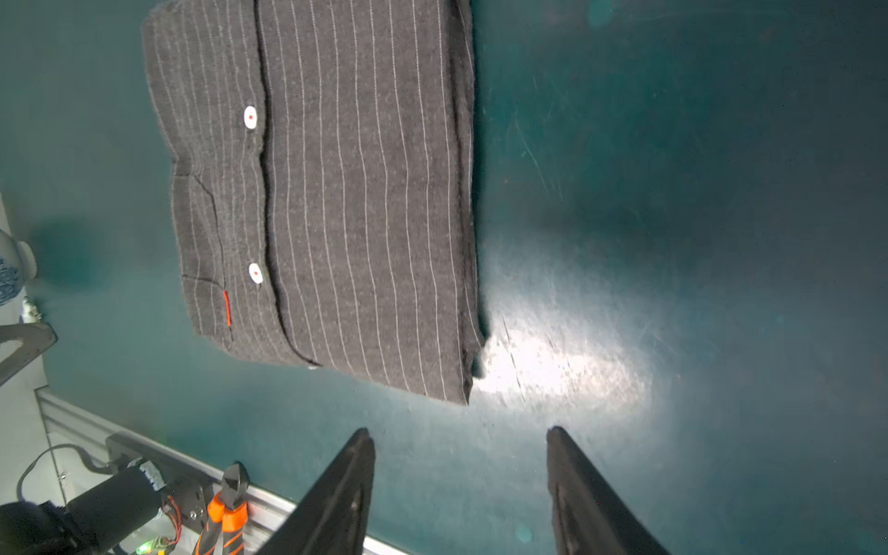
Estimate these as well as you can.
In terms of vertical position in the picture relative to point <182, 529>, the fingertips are further up.
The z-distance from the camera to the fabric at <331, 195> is 17 cm.
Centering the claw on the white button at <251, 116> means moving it 12 cm to the left and 8 cm up.
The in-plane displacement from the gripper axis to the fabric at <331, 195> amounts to 6 cm to the left and 4 cm up.
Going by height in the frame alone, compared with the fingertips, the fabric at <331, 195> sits higher.
